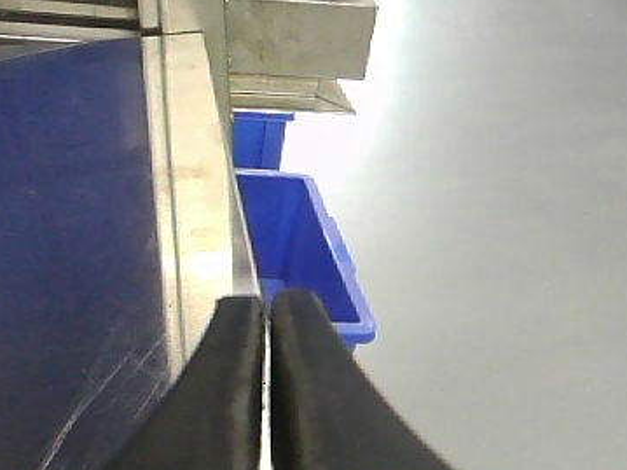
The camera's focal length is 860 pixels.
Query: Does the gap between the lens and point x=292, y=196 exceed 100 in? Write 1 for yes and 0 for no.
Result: 0
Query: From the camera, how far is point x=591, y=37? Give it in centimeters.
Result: Around 266.1 cm.
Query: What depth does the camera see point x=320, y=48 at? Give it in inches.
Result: I'd say 27.6 in.
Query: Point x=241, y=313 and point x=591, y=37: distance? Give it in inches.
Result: Around 108.6 in.
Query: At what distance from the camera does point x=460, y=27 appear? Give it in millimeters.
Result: It's roughly 2749 mm from the lens.
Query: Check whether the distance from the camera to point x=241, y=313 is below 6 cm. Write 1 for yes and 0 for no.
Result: 0
